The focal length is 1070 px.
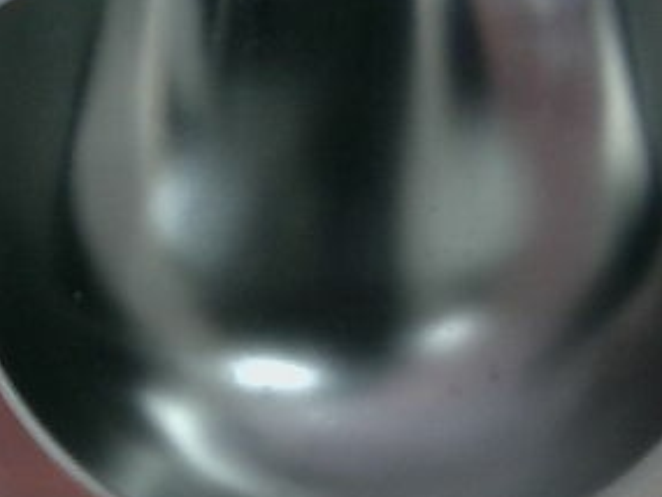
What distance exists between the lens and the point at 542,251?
138 mm

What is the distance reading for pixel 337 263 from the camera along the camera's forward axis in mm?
140

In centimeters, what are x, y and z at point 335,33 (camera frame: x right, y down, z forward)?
(0.0, -2.9, 14.7)

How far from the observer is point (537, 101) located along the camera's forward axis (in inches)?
5.68

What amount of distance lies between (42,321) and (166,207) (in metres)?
0.023

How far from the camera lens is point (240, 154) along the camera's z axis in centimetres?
14.3

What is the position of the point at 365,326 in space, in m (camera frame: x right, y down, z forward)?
(0.004, 0.010, 0.137)

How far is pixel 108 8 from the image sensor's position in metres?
0.142

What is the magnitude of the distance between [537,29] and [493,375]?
4.7 cm

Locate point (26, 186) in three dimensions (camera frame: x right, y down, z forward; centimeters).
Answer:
(-3.8, -0.8, 13.2)

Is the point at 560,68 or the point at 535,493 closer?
the point at 535,493

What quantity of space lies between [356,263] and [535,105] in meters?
0.031

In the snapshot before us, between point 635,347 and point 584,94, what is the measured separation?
35 millimetres

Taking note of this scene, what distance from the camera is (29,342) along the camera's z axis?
0.416 feet

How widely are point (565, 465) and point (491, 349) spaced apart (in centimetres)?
1.8

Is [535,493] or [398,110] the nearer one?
[535,493]

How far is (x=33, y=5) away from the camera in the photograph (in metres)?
0.137

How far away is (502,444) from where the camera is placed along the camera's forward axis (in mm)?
127

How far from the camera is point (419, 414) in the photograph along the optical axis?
13.1 cm

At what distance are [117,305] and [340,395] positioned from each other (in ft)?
0.100
